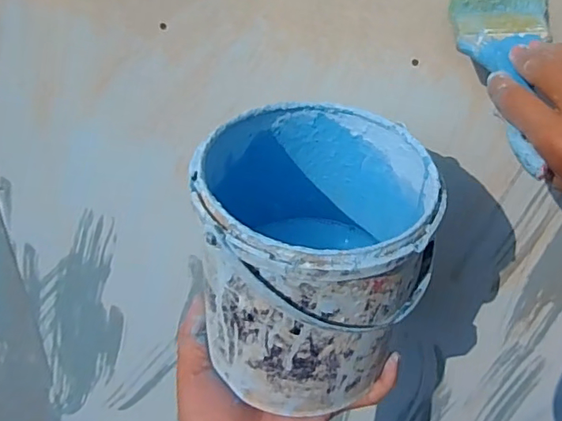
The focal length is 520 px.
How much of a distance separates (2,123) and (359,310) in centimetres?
46.0

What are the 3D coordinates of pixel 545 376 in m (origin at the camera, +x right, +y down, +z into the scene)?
(0.318, 0.200, 0.594)

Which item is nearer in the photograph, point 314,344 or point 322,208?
point 314,344

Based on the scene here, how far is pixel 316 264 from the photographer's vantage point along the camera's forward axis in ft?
0.881

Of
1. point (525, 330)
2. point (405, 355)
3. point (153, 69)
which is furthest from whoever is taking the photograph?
point (405, 355)

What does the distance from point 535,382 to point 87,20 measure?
62.2 centimetres

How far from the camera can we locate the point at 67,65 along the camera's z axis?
529mm

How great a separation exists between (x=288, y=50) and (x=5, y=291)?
0.516 meters

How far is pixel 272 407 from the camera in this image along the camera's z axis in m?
0.377

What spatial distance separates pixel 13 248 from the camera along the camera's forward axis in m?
0.695

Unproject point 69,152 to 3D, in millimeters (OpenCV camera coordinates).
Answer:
(-213, -63, 588)

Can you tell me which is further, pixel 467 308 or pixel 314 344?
pixel 467 308

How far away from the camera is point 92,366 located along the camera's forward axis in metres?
0.799

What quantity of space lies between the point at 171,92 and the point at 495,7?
1.009ft

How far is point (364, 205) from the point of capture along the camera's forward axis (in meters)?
0.431

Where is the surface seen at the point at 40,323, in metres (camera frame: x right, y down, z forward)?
(-0.305, 0.146, 0.765)

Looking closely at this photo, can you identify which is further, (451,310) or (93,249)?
(93,249)

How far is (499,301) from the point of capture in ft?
1.818

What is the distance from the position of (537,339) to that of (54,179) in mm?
565

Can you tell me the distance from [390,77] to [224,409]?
29.7 cm

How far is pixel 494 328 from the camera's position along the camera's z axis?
57.6 centimetres

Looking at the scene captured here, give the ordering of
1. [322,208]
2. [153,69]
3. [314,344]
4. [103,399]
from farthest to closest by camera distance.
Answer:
1. [103,399]
2. [153,69]
3. [322,208]
4. [314,344]

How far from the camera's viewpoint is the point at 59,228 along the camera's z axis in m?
0.664
